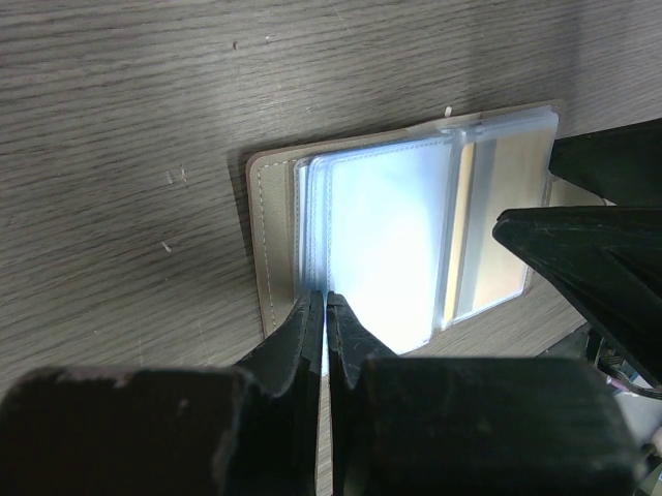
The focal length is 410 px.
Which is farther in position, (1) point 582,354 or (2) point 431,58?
(1) point 582,354

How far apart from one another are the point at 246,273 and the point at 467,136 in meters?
0.10

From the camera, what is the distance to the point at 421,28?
0.14m

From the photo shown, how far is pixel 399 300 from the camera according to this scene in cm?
17.4

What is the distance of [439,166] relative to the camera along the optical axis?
15.6 centimetres

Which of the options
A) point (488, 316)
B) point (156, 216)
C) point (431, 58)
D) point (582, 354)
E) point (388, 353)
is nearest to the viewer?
point (388, 353)

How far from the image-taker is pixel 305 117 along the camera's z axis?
12.8cm

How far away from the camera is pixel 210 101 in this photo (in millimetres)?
112

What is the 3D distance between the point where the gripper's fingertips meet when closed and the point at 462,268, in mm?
74

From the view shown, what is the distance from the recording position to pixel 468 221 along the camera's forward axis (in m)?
0.18

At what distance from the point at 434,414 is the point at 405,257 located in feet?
0.45

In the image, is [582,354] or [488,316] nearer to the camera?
[488,316]

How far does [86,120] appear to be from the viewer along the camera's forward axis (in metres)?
0.10

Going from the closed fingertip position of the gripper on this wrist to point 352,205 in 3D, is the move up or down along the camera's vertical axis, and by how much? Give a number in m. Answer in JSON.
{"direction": "up", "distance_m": 0.034}

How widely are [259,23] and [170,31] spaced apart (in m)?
0.02

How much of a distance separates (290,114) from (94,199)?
2.37 inches

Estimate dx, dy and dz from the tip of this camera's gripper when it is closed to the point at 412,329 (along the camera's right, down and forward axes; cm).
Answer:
(4.0, 1.8, 3.7)

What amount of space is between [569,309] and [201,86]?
0.28 meters

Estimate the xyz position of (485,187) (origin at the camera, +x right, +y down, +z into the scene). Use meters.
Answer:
(0.066, -0.027, 0.174)

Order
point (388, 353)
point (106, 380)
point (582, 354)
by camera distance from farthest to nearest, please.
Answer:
point (582, 354) → point (388, 353) → point (106, 380)

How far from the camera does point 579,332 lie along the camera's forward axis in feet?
1.03

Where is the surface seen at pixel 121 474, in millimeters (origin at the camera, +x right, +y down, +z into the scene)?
(-15, 16, 29)

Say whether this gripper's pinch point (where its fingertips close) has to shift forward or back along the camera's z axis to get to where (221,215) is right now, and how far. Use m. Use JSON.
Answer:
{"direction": "back", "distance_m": 0.023}

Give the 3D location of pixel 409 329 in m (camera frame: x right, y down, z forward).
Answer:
(0.035, 0.036, 0.185)

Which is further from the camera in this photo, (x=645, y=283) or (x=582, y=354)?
(x=582, y=354)

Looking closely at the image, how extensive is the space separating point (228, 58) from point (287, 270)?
7.0 centimetres

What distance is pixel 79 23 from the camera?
9.1cm
